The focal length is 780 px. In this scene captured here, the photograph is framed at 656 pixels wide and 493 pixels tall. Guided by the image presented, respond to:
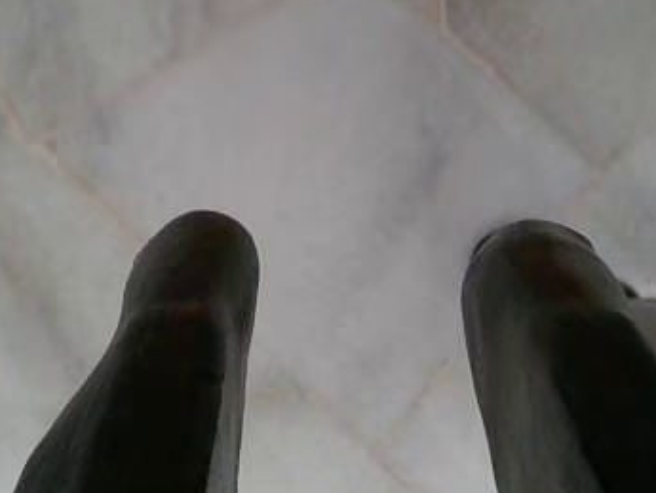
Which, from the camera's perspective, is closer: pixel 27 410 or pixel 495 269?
pixel 495 269

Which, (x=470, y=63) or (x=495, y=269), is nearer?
(x=495, y=269)

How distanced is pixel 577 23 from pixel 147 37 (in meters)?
0.347

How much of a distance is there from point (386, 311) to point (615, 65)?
267 mm

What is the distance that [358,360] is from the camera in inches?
25.36

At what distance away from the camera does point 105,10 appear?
63.3 cm

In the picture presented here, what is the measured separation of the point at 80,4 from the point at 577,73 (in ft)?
1.342

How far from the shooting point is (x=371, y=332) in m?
0.641

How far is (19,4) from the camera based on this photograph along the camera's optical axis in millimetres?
638

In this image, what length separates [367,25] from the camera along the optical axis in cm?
62.1

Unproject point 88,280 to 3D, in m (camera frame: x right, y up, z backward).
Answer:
(-0.203, -0.029, -0.652)

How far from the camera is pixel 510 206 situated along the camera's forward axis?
62.5 centimetres

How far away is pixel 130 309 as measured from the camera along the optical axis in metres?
0.080

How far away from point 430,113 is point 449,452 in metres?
0.279

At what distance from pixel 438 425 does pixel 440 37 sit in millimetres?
317

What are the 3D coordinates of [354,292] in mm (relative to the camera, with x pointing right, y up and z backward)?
(22, -38, -639)

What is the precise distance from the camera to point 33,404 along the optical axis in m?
0.664

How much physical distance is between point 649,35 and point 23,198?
1.736ft

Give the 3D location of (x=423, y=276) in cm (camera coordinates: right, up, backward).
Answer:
(7.8, -2.5, -63.4)

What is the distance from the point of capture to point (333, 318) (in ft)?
2.107
